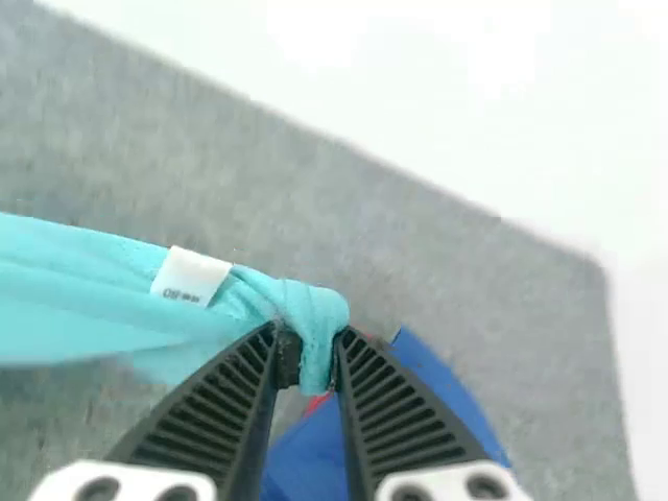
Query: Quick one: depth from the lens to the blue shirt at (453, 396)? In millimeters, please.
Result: 371 mm
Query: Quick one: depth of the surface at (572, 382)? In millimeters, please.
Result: 527 mm
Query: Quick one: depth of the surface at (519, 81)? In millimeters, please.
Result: 455 mm
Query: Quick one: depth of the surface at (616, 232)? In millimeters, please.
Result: 590 mm
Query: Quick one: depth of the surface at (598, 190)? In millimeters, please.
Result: 544 mm
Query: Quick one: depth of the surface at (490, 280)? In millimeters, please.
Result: 542 mm
